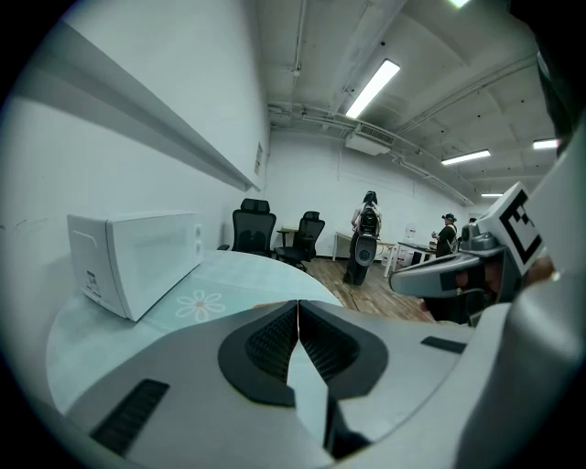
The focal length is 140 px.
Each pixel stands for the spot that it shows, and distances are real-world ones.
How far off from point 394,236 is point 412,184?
174.9 cm

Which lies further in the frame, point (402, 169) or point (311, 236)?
point (402, 169)

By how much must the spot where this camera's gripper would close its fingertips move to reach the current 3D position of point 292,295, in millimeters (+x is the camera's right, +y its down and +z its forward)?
(-15, 186, 394)

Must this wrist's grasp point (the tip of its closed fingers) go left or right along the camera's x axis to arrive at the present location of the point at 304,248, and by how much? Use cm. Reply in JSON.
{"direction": "right", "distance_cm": 15.3}

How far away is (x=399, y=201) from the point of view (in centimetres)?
333.8

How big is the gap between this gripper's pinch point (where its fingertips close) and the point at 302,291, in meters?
0.468

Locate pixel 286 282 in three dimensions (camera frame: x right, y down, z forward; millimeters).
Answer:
(-37, 220, 592)

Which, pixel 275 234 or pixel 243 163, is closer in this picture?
pixel 243 163

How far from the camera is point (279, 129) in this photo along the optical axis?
2.808 m

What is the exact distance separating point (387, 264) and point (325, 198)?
2.031 m

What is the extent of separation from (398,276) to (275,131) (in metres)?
3.789

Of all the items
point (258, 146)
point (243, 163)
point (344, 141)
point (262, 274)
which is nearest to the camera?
point (262, 274)

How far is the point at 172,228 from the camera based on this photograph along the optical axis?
36.1 centimetres

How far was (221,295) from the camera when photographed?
1.387 ft

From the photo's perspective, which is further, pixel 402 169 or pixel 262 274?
pixel 402 169

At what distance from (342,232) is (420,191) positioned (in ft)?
10.132

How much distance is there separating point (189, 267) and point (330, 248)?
3173 mm

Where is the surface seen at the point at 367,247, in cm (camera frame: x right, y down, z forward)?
(106.6, 21.4, 187.4)

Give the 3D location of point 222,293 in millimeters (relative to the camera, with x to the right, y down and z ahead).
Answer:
(-255, 214, 433)

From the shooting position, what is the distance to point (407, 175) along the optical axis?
3.279 metres

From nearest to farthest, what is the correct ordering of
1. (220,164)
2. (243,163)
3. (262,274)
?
1. (262,274)
2. (220,164)
3. (243,163)

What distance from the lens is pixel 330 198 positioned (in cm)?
320.8

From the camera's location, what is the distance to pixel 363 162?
3142 mm

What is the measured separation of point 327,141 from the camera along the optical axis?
3.014 m

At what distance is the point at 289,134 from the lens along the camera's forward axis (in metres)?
2.939

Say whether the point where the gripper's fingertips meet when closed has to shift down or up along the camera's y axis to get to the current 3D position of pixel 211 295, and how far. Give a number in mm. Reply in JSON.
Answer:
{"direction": "down", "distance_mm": 160}

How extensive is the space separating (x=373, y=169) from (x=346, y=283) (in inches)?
117.52
